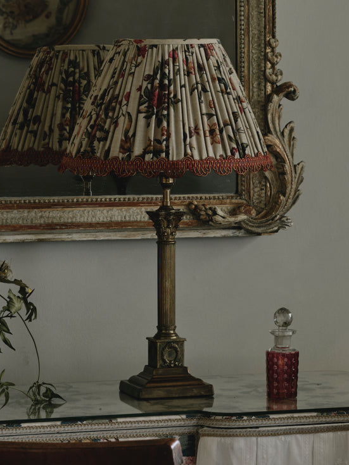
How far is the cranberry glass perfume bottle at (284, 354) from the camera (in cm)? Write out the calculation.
Edge pixels: (282, 307), (282, 400)
Real size ≈ 16.1 cm
Size in the image = 400 − 307 = 93 px
Focal length ≈ 1660 px
Distance = focal length × real size ÷ size in the image = 1660 × 16.1 ÷ 93 = 287.4 cm
